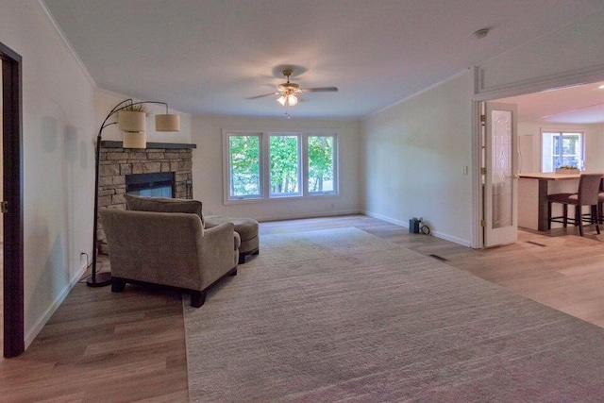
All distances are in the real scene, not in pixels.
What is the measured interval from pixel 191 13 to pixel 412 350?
3.00m

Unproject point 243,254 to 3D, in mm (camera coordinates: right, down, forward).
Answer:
(-708, 644, 4309)

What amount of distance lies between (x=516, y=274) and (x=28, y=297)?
173 inches

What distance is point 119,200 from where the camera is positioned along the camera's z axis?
16.3 feet

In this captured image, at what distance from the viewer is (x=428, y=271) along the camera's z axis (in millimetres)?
3883

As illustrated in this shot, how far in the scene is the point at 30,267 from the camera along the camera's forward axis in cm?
250

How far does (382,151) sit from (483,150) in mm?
2641

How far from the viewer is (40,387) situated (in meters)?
1.98

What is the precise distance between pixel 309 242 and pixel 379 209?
270cm

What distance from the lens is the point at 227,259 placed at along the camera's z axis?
356 cm

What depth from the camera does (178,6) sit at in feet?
8.87

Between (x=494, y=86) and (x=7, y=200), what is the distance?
5.04 metres

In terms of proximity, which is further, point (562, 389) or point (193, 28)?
point (193, 28)

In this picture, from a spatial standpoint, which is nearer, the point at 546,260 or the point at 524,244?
the point at 546,260

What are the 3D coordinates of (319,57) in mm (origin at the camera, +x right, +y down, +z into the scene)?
(196, -1617, 3957)

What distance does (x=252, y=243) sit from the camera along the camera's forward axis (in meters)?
4.44

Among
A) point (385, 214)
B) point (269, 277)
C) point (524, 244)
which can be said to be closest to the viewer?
point (269, 277)

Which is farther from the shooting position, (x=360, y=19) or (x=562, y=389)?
(x=360, y=19)

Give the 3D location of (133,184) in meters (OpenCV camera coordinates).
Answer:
(-2.53, -0.25, 5.30)

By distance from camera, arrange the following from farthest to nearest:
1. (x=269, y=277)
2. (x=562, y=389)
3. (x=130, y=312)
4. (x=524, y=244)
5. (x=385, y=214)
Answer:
1. (x=385, y=214)
2. (x=524, y=244)
3. (x=269, y=277)
4. (x=130, y=312)
5. (x=562, y=389)

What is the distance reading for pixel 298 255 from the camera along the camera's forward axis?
4.66m

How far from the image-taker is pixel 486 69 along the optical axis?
15.0 ft

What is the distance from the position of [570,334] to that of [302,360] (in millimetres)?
1867
